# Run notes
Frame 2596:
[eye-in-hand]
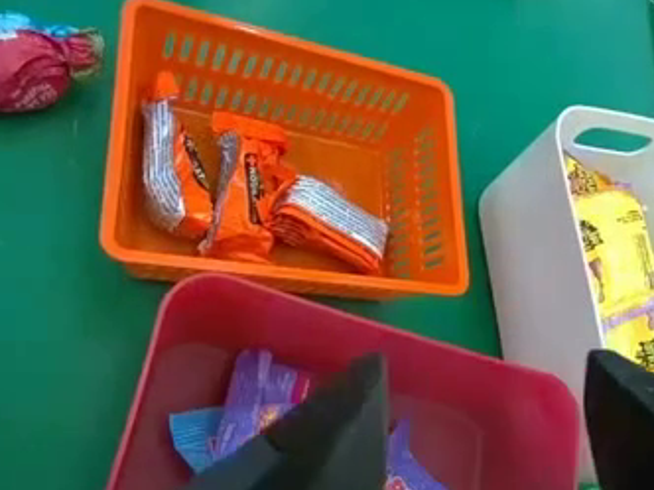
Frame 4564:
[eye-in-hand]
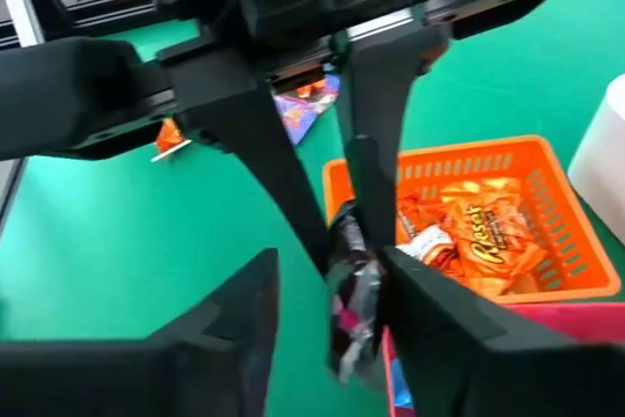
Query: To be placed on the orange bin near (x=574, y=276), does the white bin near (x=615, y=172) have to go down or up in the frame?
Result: Down
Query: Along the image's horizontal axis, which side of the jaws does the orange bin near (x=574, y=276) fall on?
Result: Right
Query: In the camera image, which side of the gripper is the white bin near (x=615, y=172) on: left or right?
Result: Right
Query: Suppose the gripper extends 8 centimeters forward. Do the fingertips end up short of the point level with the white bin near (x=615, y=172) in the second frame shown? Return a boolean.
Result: True
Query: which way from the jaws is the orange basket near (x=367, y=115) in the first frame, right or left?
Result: Left
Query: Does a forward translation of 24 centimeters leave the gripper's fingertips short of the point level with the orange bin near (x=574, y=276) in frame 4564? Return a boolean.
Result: False
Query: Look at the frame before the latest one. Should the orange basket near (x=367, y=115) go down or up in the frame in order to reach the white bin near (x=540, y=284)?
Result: Down
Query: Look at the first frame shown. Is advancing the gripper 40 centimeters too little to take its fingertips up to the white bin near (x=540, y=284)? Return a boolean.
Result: False
